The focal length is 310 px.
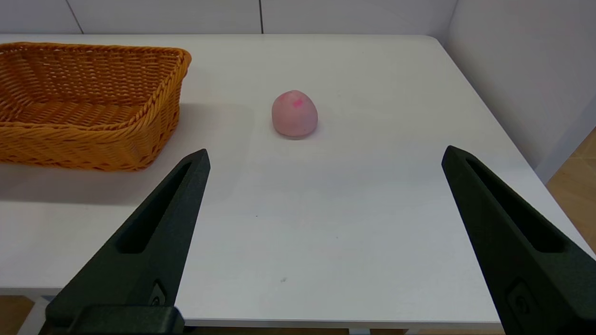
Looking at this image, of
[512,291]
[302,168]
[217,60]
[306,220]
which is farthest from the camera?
[217,60]

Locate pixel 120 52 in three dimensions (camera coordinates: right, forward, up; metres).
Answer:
(-0.241, 0.413, 0.156)

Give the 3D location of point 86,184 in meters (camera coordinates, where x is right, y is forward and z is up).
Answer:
(-0.238, 0.341, -0.019)

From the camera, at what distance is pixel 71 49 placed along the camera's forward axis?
0.416 metres

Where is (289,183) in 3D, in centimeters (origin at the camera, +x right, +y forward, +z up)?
(-1.0, 34.3, -1.8)

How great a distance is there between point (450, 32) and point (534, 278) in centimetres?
67.2

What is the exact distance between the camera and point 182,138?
0.399m

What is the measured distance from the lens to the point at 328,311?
0.244 metres

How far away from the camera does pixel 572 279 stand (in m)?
0.068

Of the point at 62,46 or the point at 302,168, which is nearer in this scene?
the point at 302,168

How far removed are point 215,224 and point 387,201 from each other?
0.181 metres

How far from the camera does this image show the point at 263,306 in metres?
0.247

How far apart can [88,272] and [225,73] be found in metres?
0.500

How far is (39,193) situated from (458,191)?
1.335ft

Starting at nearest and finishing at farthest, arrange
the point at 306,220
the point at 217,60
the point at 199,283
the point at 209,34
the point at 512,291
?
the point at 512,291 → the point at 199,283 → the point at 306,220 → the point at 217,60 → the point at 209,34

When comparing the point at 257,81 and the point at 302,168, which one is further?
the point at 257,81

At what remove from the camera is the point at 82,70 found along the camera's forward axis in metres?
0.431

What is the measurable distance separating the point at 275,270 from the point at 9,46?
47.9 cm

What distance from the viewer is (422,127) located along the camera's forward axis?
417 mm

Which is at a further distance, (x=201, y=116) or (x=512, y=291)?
(x=201, y=116)

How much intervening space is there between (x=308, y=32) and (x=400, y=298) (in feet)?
1.814

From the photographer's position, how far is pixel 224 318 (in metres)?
0.239

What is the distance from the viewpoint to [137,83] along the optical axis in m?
0.432
